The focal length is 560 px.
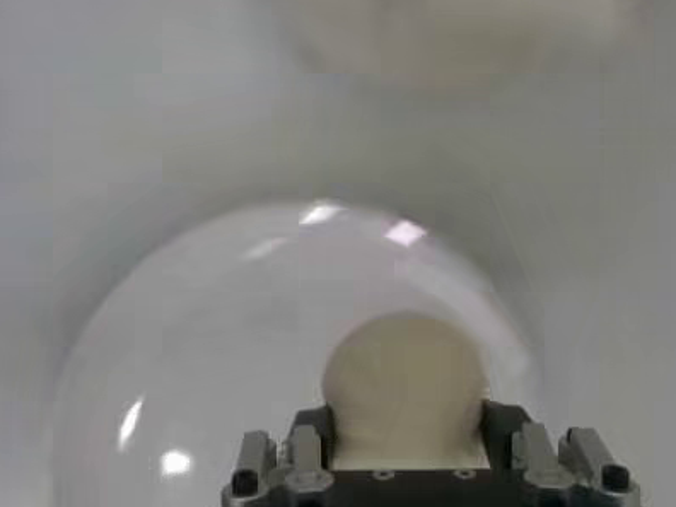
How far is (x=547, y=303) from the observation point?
401 mm

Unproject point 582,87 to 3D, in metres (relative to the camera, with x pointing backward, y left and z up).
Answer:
(-0.418, -0.185, 0.125)

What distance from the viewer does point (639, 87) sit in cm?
42.4

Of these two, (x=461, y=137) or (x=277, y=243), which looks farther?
(x=461, y=137)

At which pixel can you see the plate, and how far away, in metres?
(178, 408), 0.364 metres

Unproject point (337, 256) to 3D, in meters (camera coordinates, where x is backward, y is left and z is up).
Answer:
(-0.372, 0.000, -0.003)

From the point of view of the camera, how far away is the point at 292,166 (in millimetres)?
390

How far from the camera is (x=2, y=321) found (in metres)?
0.363

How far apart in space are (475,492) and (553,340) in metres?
0.279

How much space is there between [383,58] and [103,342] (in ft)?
0.861

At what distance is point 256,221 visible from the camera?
0.361m

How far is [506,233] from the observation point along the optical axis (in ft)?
1.320

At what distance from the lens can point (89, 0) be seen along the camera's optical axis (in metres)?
0.384

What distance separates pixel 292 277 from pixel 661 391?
0.293 meters

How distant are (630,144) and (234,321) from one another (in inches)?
12.70

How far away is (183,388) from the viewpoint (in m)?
0.365
